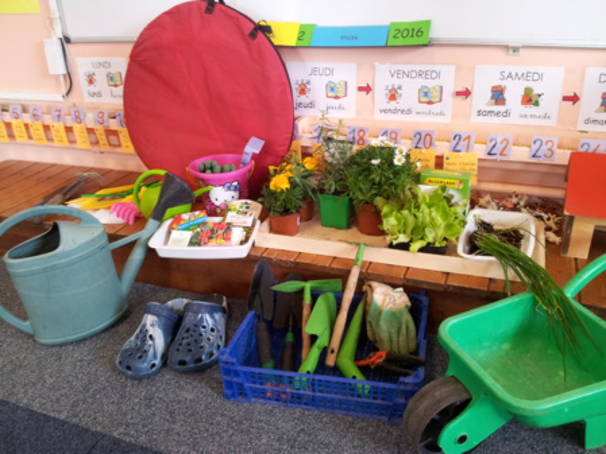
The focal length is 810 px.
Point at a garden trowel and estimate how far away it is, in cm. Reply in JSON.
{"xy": [262, 309], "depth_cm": 232.6}
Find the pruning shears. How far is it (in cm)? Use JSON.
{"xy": [390, 361], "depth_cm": 212.9}
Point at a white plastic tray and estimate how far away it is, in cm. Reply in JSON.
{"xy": [200, 251], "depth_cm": 234.3}
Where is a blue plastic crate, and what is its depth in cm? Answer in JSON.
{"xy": [324, 379], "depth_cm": 204.7}
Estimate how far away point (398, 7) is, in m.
2.39
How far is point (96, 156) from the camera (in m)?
3.11
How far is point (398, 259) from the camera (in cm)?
228.8
